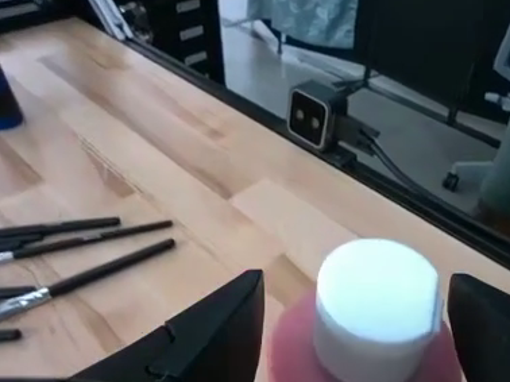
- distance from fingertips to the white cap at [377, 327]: 1.9 centimeters
